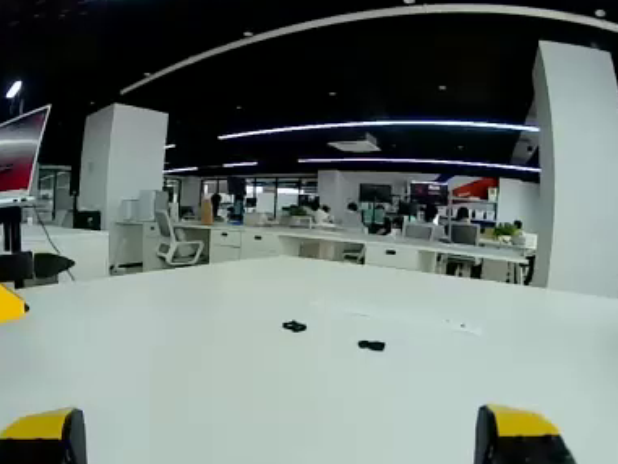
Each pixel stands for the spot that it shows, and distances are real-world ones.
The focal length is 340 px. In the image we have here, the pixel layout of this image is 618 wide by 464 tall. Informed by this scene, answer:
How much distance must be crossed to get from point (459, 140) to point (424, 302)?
494.6cm

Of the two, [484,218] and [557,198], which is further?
[484,218]

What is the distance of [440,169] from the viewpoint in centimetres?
492.5

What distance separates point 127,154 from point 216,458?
5.157m

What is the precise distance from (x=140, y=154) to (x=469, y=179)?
16.574ft

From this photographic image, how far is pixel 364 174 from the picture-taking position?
483.1 centimetres

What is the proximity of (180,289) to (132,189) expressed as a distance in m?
4.601

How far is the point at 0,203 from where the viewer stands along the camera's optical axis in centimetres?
55.6

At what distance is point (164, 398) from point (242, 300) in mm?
333

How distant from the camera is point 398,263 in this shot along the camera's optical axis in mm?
2358

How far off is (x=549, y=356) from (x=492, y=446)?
39.9cm

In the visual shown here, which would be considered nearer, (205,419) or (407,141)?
(205,419)

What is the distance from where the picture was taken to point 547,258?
2.121 metres

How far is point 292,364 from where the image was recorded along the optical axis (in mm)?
332

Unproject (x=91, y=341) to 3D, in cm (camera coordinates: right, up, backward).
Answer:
(-25.0, -12.3, -32.1)

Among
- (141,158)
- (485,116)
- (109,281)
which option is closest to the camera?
(109,281)

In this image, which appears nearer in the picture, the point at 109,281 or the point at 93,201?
the point at 109,281

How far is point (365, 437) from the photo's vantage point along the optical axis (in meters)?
0.209

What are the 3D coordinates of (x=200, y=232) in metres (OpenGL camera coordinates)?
(-1.176, 0.002, -3.579)

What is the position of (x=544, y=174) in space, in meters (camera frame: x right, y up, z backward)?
(1.945, 0.516, -2.303)

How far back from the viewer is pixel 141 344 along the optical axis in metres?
0.338

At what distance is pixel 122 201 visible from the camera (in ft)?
14.255

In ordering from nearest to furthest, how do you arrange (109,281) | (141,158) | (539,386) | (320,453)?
(320,453) → (539,386) → (109,281) → (141,158)
